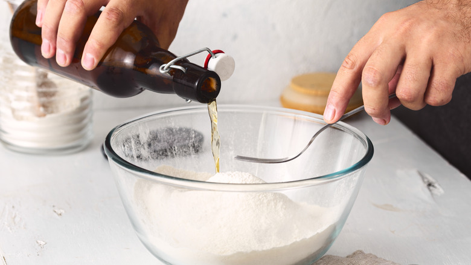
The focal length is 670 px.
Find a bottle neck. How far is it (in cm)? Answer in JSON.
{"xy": [183, 81], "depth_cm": 55.9}
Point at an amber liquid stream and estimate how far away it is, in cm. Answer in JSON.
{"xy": [214, 133], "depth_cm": 60.8}
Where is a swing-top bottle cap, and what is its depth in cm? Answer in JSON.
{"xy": [220, 64], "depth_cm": 56.6}
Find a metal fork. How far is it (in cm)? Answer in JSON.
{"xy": [307, 146], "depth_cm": 63.4}
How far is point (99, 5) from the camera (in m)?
0.641
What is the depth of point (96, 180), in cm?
75.4
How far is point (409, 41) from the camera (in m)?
0.565
